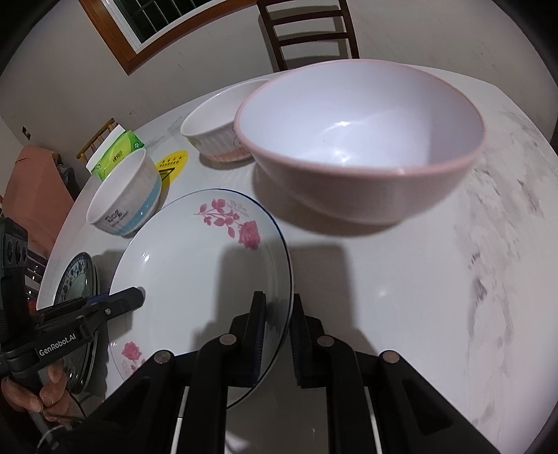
the spot at pixel <263, 410> depth from viewpoint: 10.2 centimeters
lens-to-spot at pixel <436, 370> distance: 8.1 centimeters
farther of the spot at pixel <272, 163> and the spot at pixel <225, 91>: the spot at pixel <225, 91>
estimated depth of the spot at pixel <277, 289>: 12.3 centimeters
dist the spot at pixel <277, 289> to the spot at pixel <113, 207>: 18.1 centimeters
depth at the spot at pixel <396, 263>: 12.2 centimeters
estimated depth of the spot at pixel <113, 207>: 16.9 centimeters
the spot at pixel <436, 370> distance from the spot at pixel <225, 91>: 33.4 centimeters
